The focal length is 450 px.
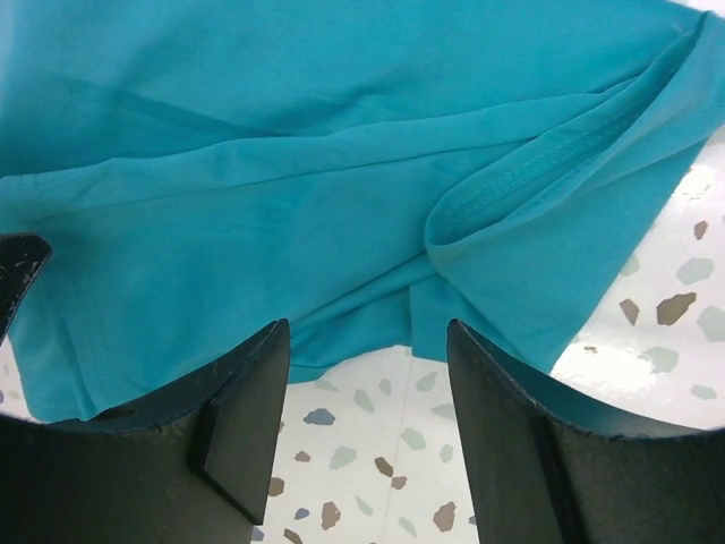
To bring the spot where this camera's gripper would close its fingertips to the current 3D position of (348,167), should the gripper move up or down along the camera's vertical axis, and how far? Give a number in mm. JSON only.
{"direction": "up", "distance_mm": 70}

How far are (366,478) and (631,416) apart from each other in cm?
22.3

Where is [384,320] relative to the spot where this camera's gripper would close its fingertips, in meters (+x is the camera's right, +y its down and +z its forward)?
(0.008, 0.004, 0.085)

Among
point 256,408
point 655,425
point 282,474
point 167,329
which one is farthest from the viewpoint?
point 282,474

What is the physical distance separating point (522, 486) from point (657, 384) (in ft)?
0.619

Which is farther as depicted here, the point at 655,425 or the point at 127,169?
the point at 127,169

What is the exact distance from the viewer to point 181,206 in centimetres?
23.0

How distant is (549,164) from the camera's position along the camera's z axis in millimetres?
193

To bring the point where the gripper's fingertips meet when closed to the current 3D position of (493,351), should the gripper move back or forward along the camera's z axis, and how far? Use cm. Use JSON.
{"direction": "back", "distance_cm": 3.6}

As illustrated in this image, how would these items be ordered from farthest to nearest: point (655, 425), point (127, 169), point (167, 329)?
point (167, 329)
point (127, 169)
point (655, 425)

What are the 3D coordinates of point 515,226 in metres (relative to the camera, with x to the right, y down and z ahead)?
(0.064, -0.023, 0.198)

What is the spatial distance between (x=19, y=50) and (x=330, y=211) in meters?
0.162

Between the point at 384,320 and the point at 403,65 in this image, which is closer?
the point at 403,65

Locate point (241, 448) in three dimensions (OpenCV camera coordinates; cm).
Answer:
(-2.8, 3.6, 9.5)

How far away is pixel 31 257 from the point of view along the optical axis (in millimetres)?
185

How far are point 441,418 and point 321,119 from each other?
17.2 centimetres

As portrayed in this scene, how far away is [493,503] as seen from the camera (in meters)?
0.095

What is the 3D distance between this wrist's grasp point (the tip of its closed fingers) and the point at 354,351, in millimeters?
97

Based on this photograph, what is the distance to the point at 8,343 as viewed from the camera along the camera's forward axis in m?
0.304

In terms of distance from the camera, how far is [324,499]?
277 mm

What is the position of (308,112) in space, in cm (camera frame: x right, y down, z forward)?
(-3.0, -8.0, 21.3)

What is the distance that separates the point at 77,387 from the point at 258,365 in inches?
8.38

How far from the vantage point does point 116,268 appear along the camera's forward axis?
242mm

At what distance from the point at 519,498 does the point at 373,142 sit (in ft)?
0.539

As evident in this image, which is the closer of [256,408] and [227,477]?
[227,477]

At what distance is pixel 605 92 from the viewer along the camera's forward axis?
0.186m

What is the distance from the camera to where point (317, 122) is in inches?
8.47
